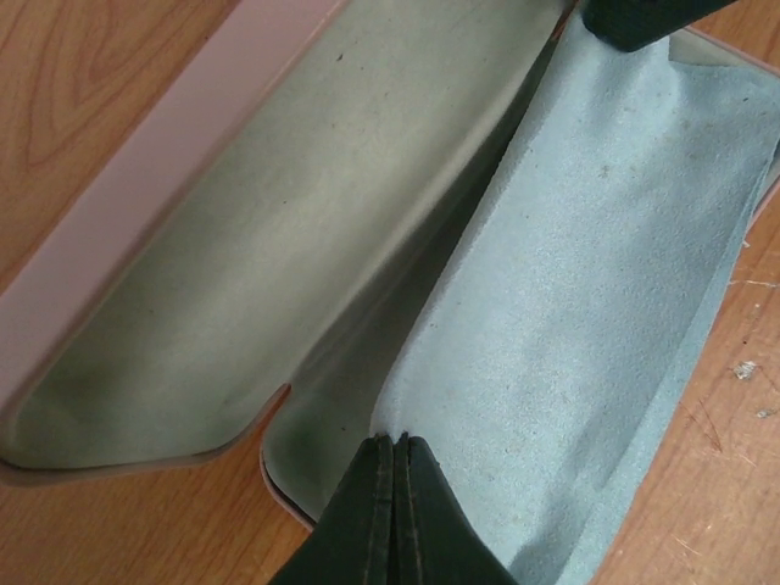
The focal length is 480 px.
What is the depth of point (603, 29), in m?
0.125
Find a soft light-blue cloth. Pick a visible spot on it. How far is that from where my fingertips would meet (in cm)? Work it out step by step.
Where the fingertips would meet: pixel (392, 468), depth ≈ 9.5 cm
Soft light-blue cloth: pixel (540, 374), depth ≈ 12.8 cm
Ahead = object depth − fingertip depth = 12.8 − 9.5 = 3.3 cm
Right of the fingertips ≈ 4.0 cm
Down from the fingertips ≈ -1.3 cm
Total distance = √(ahead² + right² + down²) = √(3.3² + 4.0² + (-1.3)²) = 5.3 cm
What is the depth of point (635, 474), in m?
0.124
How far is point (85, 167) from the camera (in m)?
0.150
